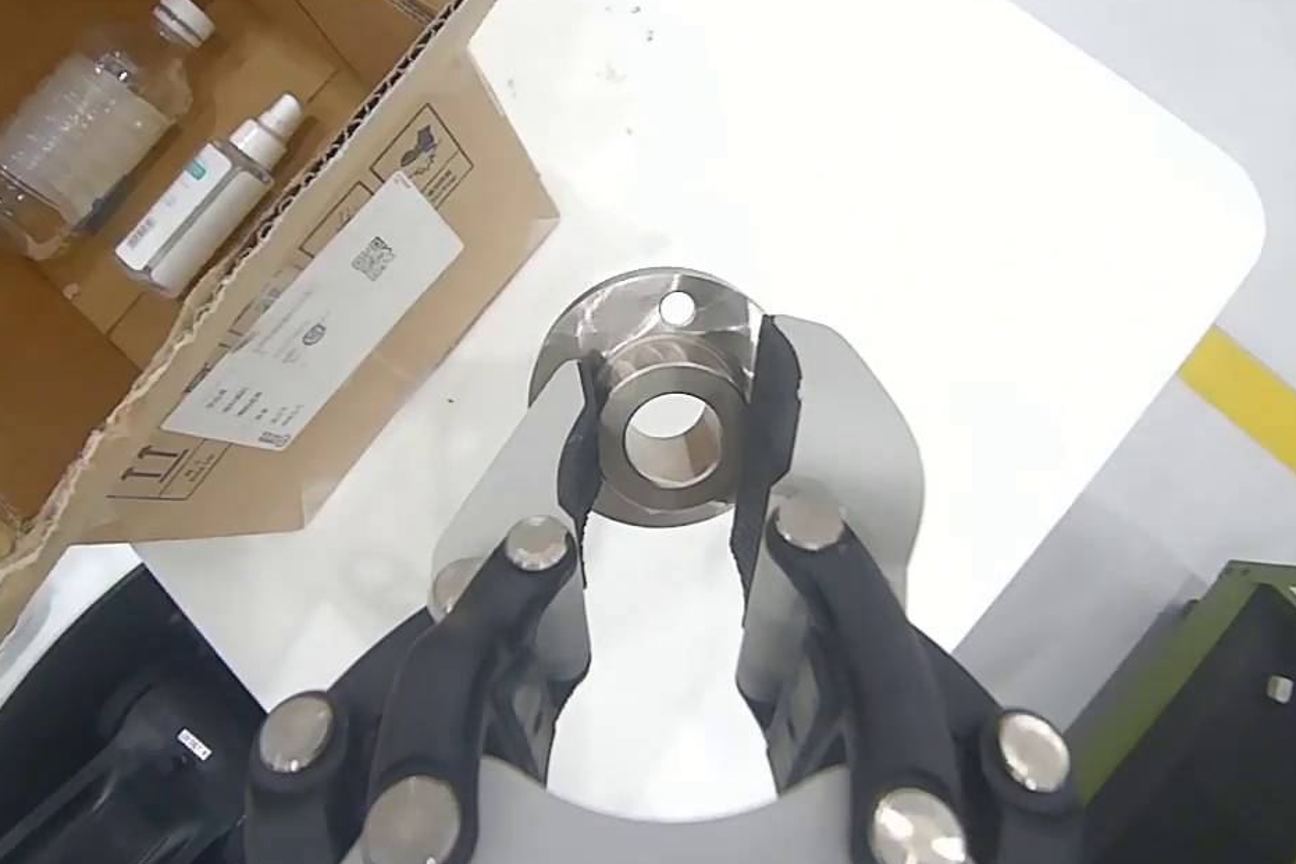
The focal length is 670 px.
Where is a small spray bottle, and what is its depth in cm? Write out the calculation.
Position in the image: (225, 176)
Edges: (139, 282), (295, 97)
Size in pixels = √((295 − 139)² + (282 − 97)²) = 242 px
Physical size ≈ 13.9 cm
Distance = focal length × physical size / size in pixels = 670 × 13.9 / 242 = 38.5 cm
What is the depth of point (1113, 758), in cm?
75.9
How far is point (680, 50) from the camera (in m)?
0.41
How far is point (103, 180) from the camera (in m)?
0.40
